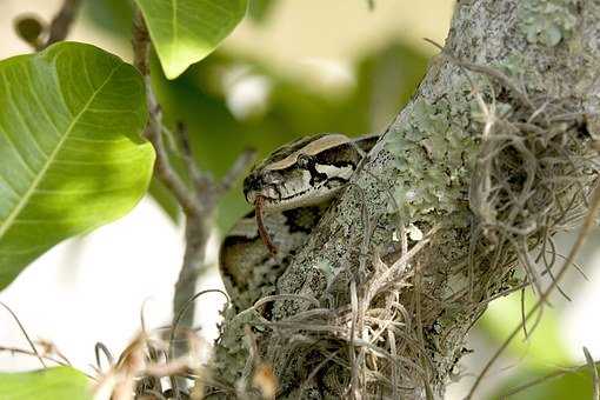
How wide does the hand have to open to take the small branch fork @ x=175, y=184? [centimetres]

4.3 centimetres.

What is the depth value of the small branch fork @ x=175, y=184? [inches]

27.9 inches.

